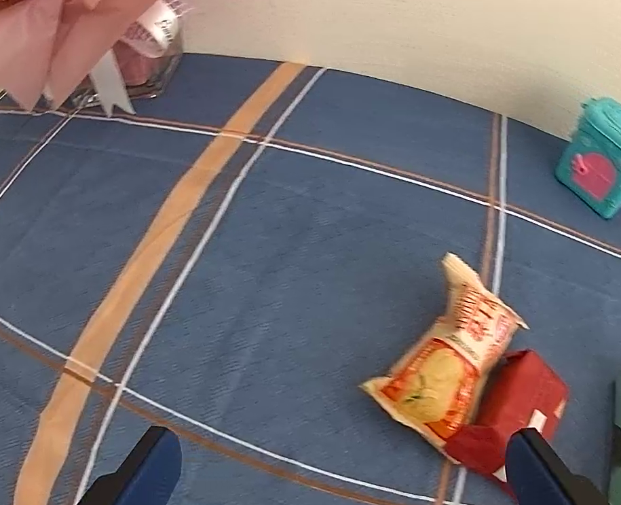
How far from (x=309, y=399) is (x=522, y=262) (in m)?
0.184

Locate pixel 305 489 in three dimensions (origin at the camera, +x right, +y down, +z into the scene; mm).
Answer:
(-4, 121, 191)

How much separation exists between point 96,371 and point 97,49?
9.01 inches

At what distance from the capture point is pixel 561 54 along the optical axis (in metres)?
0.332

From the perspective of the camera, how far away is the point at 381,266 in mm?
274

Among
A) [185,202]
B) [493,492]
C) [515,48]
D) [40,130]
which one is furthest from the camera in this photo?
[40,130]

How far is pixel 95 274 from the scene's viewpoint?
0.267 metres

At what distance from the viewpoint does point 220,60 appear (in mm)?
449

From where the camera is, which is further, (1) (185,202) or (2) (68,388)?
(1) (185,202)

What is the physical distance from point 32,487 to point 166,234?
0.193m

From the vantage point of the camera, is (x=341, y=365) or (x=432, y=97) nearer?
(x=341, y=365)

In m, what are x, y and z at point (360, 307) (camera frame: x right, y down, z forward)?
(0.031, 0.034, 0.256)

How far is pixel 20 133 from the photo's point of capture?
38.0 centimetres

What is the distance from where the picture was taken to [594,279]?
0.903 feet

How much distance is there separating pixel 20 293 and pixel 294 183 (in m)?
0.226

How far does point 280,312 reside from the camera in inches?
9.93

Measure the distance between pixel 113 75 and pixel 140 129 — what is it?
0.062 metres

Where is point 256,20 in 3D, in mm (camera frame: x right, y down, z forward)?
(-63, -263, 417)

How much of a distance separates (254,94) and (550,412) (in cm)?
37.4

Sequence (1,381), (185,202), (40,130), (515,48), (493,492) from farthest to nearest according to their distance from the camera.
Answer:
(40,130), (515,48), (185,202), (1,381), (493,492)

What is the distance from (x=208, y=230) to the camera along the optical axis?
0.950 ft

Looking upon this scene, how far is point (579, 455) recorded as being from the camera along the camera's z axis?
0.196 meters

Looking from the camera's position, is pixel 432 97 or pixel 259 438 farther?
pixel 432 97
